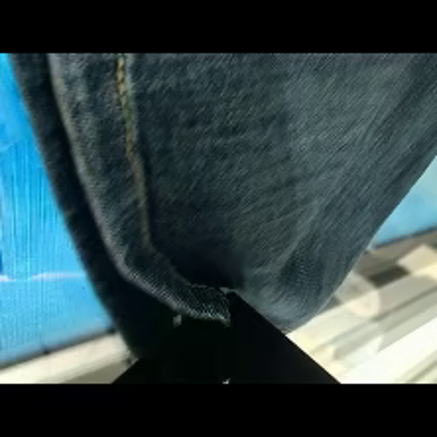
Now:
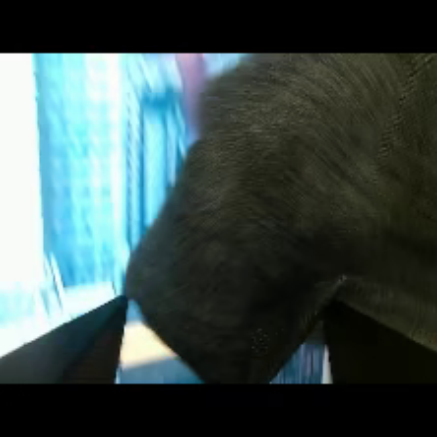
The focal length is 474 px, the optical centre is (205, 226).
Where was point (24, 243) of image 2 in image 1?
out of view
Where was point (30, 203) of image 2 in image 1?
out of view
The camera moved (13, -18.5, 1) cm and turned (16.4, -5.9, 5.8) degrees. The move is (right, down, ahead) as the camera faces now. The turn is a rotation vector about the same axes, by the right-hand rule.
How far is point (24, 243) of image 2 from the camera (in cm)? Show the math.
Same point in image 1: out of view, so can't triangulate
Depth by eye ≈ 15.8 cm
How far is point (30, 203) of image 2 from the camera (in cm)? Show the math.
Same point in image 1: out of view, so can't triangulate
Depth by eye ≈ 15.7 cm
